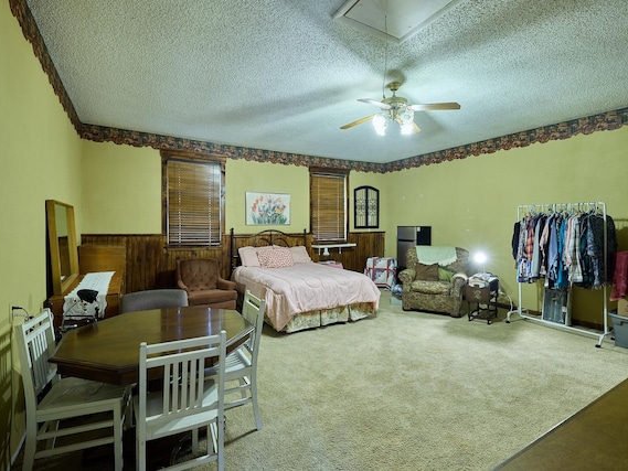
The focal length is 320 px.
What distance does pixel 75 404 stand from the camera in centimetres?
167

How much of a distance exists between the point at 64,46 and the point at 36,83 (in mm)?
388

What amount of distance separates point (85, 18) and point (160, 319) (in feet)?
6.97

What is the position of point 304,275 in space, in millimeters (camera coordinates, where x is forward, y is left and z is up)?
(4659, 144, -575)

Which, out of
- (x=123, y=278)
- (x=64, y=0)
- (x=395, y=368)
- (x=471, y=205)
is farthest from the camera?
(x=471, y=205)

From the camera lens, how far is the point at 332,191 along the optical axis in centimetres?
670

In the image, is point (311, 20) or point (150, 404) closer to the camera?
point (150, 404)

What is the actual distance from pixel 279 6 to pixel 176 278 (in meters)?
4.15

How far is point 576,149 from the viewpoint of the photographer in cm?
430

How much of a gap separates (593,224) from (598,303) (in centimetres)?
122

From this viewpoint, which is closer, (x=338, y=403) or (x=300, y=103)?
(x=338, y=403)

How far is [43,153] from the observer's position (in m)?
2.52

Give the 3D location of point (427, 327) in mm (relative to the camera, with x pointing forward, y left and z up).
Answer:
(4347, -1528, -1232)

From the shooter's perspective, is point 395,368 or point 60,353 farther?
point 395,368

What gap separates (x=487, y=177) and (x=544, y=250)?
1.65m

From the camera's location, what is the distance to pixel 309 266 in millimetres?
5511

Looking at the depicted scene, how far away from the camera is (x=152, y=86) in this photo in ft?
10.4

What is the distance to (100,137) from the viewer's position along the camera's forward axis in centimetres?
453

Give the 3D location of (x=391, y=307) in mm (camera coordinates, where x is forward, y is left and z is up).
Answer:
(5360, -1282, -1191)

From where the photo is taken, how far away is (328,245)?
6.58 m

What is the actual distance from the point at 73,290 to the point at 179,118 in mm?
2423

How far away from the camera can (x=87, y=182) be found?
14.7 feet

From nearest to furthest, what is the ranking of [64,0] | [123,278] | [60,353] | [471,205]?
[60,353]
[64,0]
[123,278]
[471,205]
